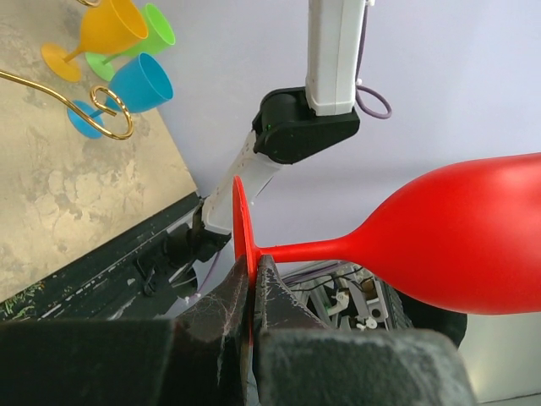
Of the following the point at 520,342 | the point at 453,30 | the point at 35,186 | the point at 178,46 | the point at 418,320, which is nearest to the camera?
the point at 35,186

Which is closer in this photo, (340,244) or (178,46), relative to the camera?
(340,244)

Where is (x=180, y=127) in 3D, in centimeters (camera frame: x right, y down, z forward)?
(-25.8, -21.5, 89.7)

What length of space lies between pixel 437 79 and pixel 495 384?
2.913 meters

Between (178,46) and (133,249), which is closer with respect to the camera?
(133,249)

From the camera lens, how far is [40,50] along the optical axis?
1.839ft

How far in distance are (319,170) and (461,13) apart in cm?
45.4

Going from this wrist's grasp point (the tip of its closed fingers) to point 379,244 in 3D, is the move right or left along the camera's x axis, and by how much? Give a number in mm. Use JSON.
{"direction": "right", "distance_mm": 57}

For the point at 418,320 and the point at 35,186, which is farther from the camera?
the point at 418,320

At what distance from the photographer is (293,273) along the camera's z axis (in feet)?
3.036

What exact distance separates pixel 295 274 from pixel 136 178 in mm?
491

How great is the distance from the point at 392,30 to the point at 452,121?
0.248 m

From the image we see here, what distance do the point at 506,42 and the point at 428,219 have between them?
2.546 ft

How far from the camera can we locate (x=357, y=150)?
82.2cm

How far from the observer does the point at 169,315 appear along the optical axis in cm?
60.2

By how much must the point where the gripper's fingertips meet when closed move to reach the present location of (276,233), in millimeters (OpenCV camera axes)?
(14, 54, 786)

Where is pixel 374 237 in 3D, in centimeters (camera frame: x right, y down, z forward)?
(4.7, 1.5, 15.4)

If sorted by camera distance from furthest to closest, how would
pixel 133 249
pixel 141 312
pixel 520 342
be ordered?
pixel 520 342
pixel 133 249
pixel 141 312

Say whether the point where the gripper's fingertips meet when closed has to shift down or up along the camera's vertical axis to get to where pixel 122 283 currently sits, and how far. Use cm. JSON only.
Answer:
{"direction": "down", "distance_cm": 10.3}

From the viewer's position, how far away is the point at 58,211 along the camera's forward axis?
1.575ft

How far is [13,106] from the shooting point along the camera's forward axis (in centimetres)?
47.5

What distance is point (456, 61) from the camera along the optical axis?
720 millimetres

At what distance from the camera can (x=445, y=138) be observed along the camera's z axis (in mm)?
772

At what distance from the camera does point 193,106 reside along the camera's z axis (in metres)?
0.873

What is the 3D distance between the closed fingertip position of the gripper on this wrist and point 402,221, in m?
0.069

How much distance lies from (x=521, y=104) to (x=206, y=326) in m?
0.894

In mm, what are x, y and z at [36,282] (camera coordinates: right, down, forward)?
(-305, 97, 415)
